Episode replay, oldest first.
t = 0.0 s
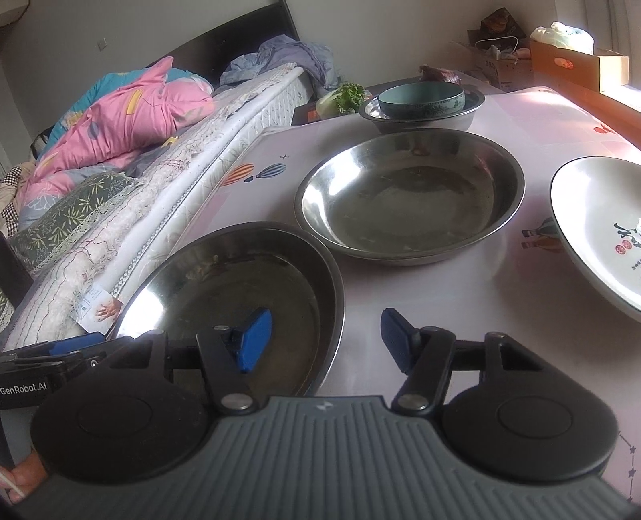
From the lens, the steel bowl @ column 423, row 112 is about 30.0 centimetres away.
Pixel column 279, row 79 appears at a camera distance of 102.8 centimetres.
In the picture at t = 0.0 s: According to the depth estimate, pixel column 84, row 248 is 28.5 centimetres from the camera.
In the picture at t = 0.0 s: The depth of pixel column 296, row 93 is 128.1 centimetres.
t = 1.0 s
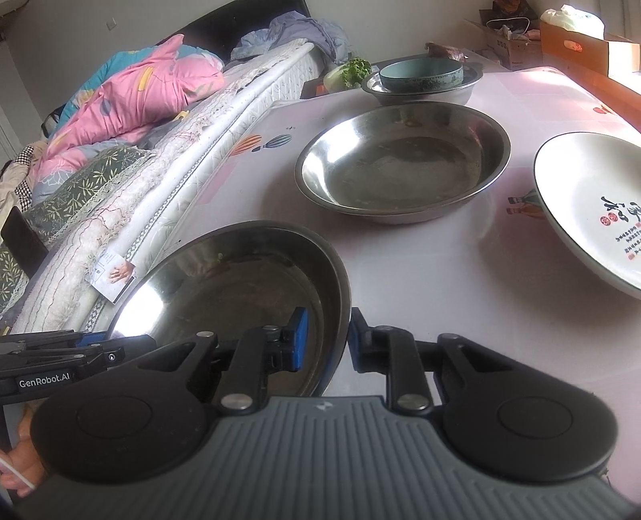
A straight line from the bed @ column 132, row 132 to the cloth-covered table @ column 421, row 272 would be 89.7 centimetres long.
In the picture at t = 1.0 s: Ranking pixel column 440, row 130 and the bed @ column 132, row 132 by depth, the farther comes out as the bed @ column 132, row 132.
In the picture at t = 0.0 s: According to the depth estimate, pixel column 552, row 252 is 17.2 centimetres from the camera.
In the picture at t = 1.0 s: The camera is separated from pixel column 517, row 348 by 13.4 centimetres.
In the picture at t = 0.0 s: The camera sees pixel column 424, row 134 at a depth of 28.3 centimetres.
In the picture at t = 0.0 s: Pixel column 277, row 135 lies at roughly 53.4 centimetres from the camera.
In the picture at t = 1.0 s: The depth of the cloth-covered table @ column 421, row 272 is 19.1 centimetres.
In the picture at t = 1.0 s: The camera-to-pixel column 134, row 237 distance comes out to 38.5 centimetres.
